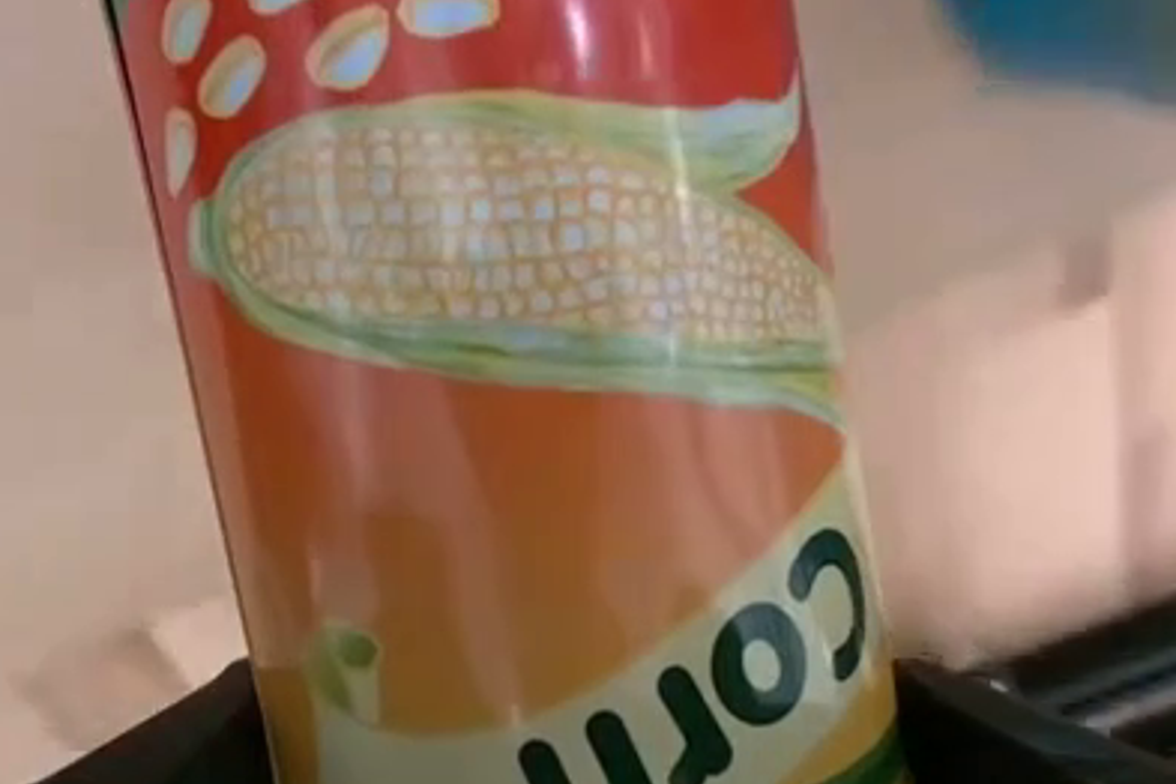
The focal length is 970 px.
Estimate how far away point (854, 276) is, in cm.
19.7
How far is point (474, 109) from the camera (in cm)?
7.1
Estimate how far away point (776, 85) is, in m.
0.08
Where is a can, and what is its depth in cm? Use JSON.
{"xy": [483, 178], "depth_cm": 7.2}
